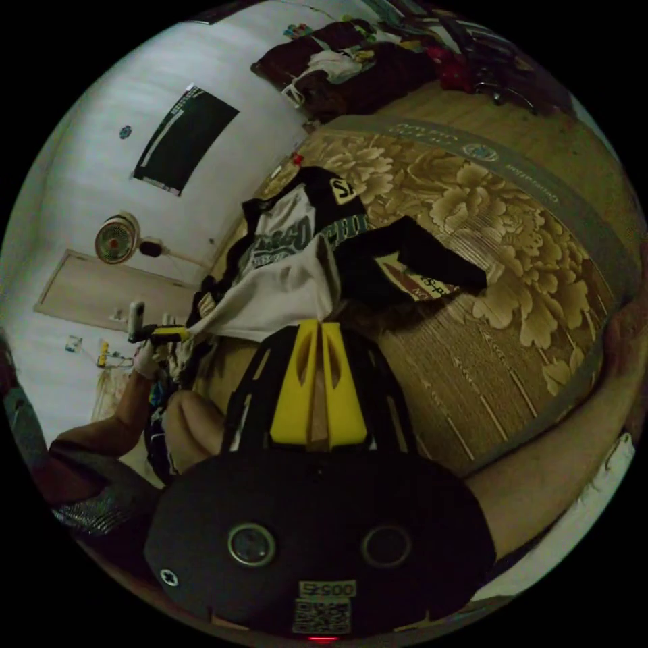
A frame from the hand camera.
Question: Please report the distance between the lens and the point at column 276, row 173. A rough figure will do. Answer in a sentence.
Answer: In this image, the depth of the point at column 276, row 173 is roughly 24 inches.

Question: Can you tell how much farther the camera is from the point at column 217, row 191 than from the point at column 251, row 262? A rough figure will do. Answer in a sentence.
Answer: Seen from the camera, the point at column 217, row 191 lies further off than the point at column 251, row 262 by about 46 inches.

Question: The point at column 181, row 237 or the point at column 488, row 258, which one's closer? Answer in a sentence.
Answer: Comparing the point at column 488, row 258 with the point at column 181, row 237, the nearer to the camera is the point at column 488, row 258.

Question: Estimate depth: the point at column 242, row 171. A rough figure will do. Answer in a sentence.
Answer: Seen from the camera, the point at column 242, row 171 lies at a depth of 65 inches.

Question: Tell me the distance from the viewpoint to the point at column 360, row 320. A rough figure will do. Answer in a sentence.
Answer: The point at column 360, row 320 lies at roughly 12 inches from the camera.

